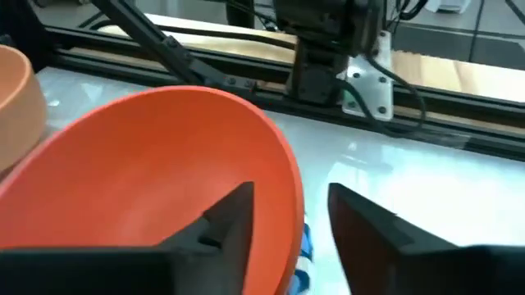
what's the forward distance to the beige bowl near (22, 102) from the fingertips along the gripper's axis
0.112 m

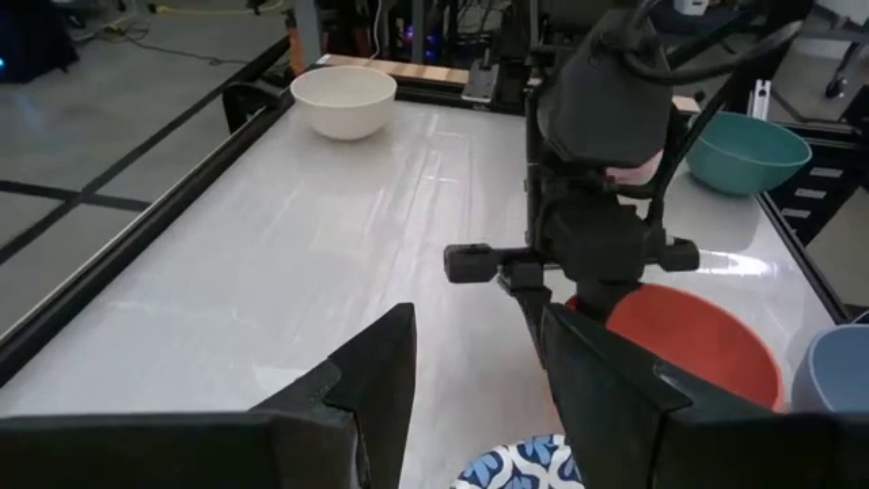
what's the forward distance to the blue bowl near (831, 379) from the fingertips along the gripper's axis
0.198 m

